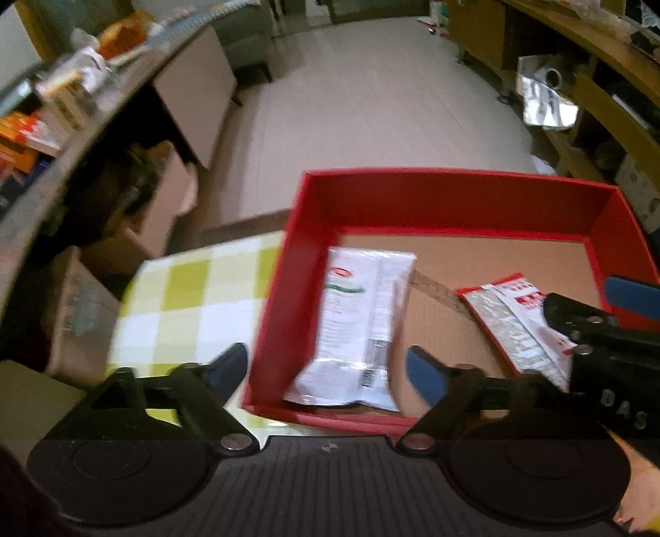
Which object lies further away from the lens, the spot at <541, 70> or the spot at <225, 150>? The spot at <225, 150>
Say the depth of the spot at <276, 67>. A rough figure will do. About 122 centimetres
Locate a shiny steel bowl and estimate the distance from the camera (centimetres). Not in view
The checkered cloth is how far from the camera? A rough figure will do. About 28 centimetres
